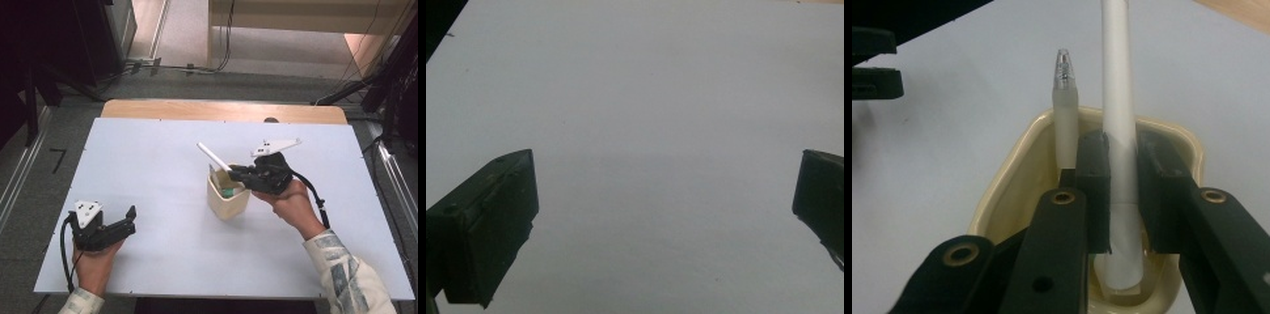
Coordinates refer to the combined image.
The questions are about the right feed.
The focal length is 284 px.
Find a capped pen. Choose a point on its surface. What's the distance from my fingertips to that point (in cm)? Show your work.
Where the fingertips would meet: pixel (1123, 178), depth ≈ 11.2 cm
Capped pen: pixel (1065, 111), depth ≈ 13.0 cm
Forward = object depth - fingertip depth = 13.0 - 11.2 = 1.8 cm
Right of the fingertips ≈ -2.5 cm
Down from the fingertips ≈ -2.9 cm
Straight-line distance = √(forward² + right² + down²) = √(1.8² + (-2.5)² + (-2.9)²) = 4.2 cm
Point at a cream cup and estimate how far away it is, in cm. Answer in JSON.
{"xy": [1021, 170], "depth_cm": 13.2}
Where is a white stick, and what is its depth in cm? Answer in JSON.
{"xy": [1116, 98], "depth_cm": 10.9}
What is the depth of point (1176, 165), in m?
0.083
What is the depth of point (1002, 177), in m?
0.123
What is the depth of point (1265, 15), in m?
0.361
